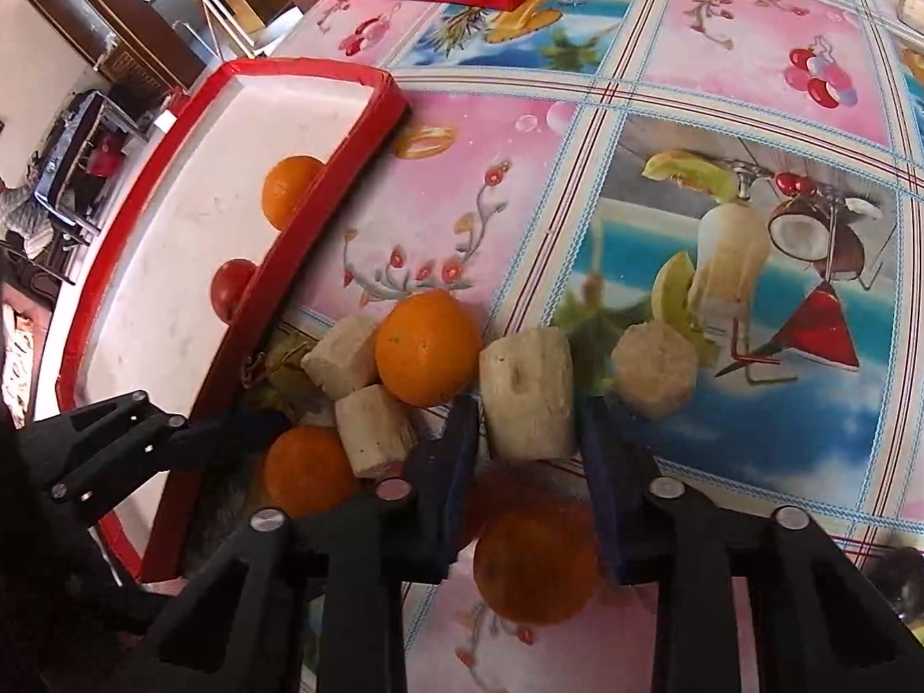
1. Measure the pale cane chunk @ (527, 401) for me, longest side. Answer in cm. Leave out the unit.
3.6
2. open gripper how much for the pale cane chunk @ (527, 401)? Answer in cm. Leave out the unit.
2.6
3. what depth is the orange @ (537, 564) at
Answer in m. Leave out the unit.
0.092
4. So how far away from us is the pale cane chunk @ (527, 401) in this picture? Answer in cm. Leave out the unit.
11.0
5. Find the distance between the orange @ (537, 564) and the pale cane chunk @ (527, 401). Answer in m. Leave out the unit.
0.043
